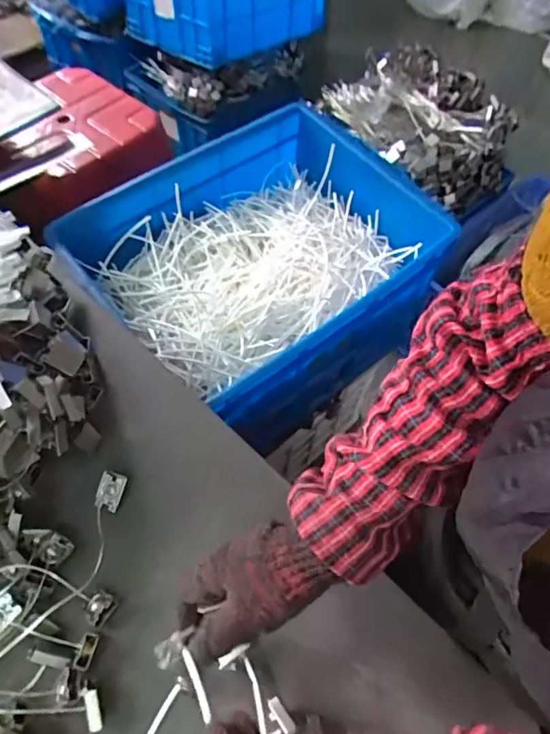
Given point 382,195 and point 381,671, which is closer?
point 381,671

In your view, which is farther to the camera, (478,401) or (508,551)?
(478,401)

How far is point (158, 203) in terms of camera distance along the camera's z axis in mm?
898

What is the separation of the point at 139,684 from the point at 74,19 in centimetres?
226.5

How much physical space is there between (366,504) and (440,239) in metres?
0.616

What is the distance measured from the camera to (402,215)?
0.928 meters

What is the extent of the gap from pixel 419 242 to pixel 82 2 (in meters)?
1.733

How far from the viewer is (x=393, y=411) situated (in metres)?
0.384

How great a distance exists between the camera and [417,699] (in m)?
0.455

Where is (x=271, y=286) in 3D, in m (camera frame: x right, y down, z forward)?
(-0.005, -0.136, 0.880)

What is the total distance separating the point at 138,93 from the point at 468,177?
50.45 inches

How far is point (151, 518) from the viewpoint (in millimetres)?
547

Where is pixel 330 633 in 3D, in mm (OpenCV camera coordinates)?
(53, 252, 489)

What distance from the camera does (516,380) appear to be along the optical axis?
344 millimetres

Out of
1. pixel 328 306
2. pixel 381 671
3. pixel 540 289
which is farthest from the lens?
pixel 328 306

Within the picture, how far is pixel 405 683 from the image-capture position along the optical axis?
46.4 centimetres

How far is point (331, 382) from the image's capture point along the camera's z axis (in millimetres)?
1012

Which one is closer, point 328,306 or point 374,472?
point 374,472

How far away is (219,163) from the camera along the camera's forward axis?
0.981 m

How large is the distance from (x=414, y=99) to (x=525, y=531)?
1.443 m

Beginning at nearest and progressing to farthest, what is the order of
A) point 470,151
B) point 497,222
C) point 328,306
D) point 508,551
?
point 508,551, point 328,306, point 470,151, point 497,222

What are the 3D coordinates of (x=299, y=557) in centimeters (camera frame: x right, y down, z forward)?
(1.8, 13.8, 37.5)

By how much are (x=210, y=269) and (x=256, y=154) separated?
0.312 metres
